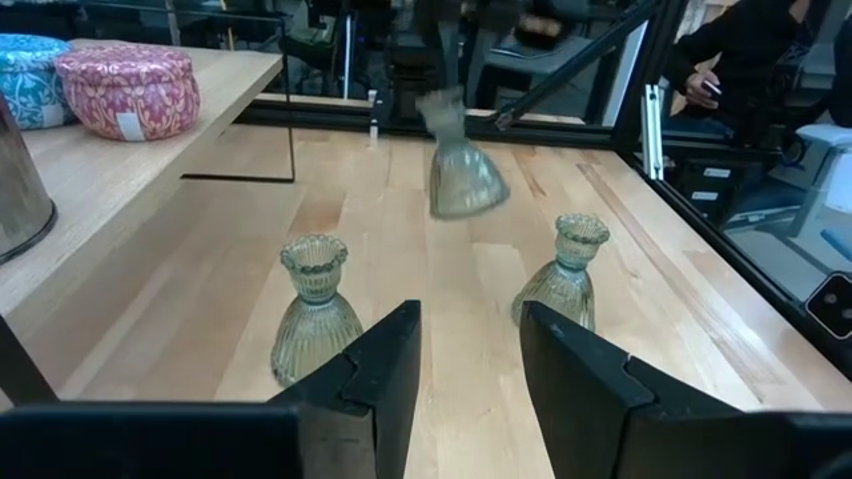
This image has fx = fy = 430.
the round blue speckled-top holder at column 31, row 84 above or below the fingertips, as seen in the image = above
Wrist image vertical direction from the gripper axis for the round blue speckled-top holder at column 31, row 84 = up
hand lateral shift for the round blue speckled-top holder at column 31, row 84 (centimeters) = left by 21.9
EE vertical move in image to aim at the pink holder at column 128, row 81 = up
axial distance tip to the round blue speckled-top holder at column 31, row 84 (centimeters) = 14.1
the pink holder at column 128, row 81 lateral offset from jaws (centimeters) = left by 16.5
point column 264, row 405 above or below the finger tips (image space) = below
